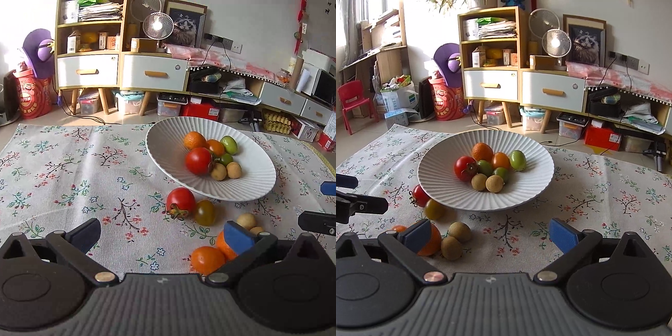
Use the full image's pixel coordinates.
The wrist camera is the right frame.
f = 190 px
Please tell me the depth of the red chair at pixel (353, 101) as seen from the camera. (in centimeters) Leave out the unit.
146
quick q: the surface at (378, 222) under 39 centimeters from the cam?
yes
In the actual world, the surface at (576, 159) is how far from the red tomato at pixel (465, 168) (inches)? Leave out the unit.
8
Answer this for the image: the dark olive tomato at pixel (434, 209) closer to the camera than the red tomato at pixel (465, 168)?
yes
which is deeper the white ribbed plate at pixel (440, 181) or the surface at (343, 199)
white ribbed plate at pixel (440, 181)
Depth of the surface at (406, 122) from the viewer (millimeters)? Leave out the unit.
1358
